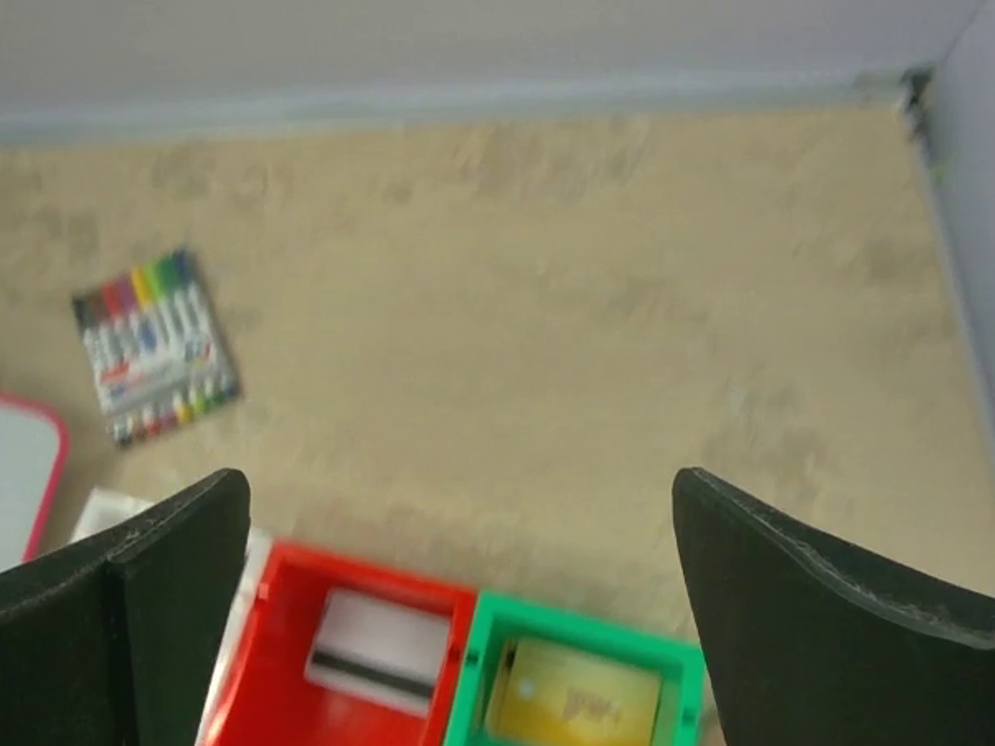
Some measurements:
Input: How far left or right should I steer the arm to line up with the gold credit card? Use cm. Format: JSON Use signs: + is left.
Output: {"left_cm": -6.5}
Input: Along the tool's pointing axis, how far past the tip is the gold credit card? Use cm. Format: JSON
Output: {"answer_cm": 4.8}
